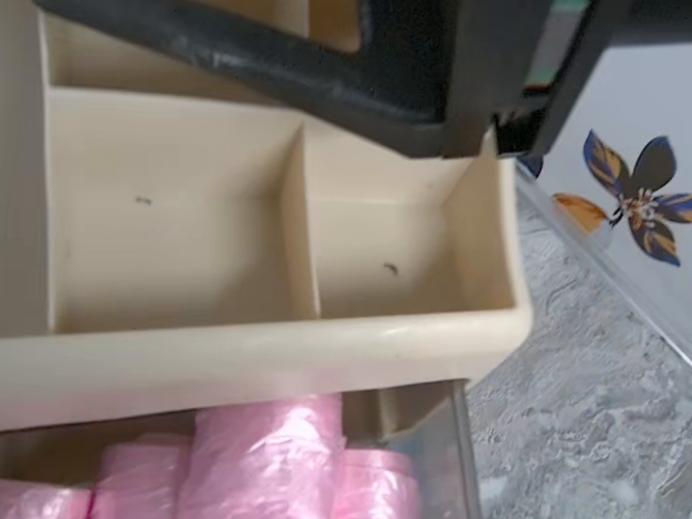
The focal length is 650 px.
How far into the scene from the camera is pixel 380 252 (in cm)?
19.0

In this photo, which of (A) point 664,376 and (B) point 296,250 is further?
(A) point 664,376

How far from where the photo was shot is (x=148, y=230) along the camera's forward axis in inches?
7.09

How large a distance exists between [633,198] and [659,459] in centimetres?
21.6

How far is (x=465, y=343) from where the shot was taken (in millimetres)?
164

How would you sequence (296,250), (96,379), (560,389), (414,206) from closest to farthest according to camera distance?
(96,379)
(296,250)
(414,206)
(560,389)

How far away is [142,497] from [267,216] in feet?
0.251

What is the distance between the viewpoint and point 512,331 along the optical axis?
0.166 metres

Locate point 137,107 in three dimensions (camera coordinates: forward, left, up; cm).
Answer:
(16.4, 4.4, 3.1)

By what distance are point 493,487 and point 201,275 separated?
0.302 meters

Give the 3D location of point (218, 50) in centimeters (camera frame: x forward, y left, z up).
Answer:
(13.3, 2.2, 3.6)

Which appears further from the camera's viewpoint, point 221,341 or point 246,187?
point 246,187

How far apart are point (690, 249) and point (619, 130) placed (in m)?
0.118

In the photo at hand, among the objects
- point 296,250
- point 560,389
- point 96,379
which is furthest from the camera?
point 560,389

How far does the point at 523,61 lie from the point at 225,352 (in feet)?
0.291

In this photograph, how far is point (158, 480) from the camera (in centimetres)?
18.7

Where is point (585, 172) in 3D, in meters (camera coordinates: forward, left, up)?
(0.563, -0.220, 0.076)

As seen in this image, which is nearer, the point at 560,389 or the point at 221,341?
the point at 221,341

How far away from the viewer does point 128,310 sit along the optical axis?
0.171 meters

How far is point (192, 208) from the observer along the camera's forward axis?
0.607 feet

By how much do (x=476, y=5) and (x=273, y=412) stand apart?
11.3 centimetres

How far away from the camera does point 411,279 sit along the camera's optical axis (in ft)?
0.620

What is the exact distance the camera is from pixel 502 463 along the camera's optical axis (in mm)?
422
